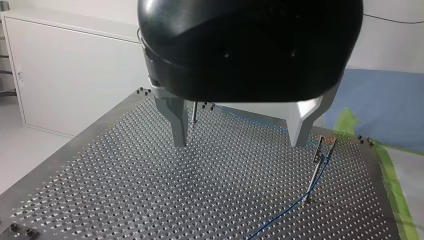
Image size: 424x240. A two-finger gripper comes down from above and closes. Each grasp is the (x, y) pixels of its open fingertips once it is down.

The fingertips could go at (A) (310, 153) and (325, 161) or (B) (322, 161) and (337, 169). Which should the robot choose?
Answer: A

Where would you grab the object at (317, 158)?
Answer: [[312, 152], [325, 161]]

